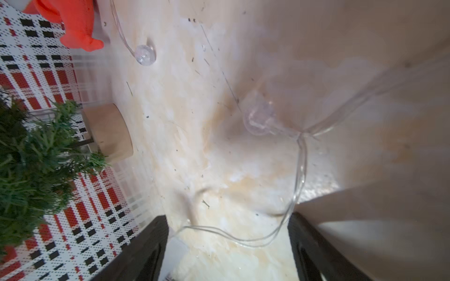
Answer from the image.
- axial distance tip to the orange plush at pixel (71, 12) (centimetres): 17
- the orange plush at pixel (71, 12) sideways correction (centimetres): 19 left
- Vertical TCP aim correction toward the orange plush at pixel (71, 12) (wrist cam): up
